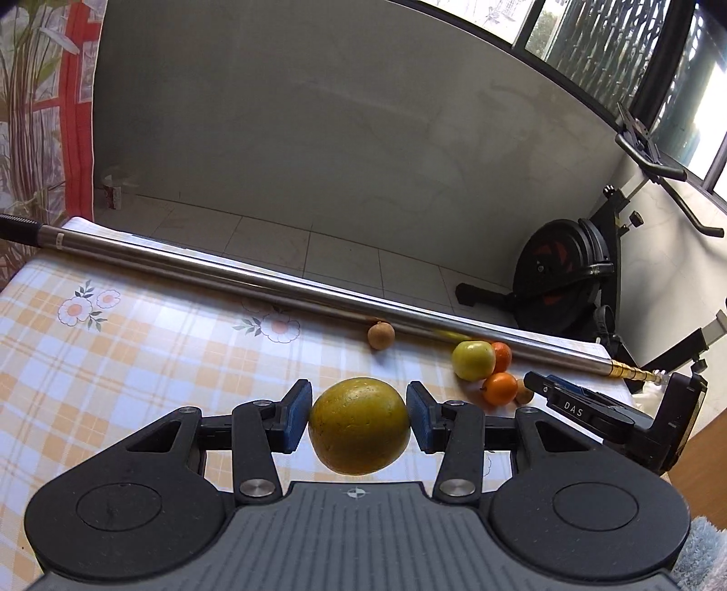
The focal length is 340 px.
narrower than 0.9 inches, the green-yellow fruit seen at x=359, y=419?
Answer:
no
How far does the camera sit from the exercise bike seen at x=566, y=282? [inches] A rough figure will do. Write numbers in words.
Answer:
forty-one inches
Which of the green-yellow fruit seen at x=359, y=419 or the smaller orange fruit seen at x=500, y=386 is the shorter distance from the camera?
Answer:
the green-yellow fruit
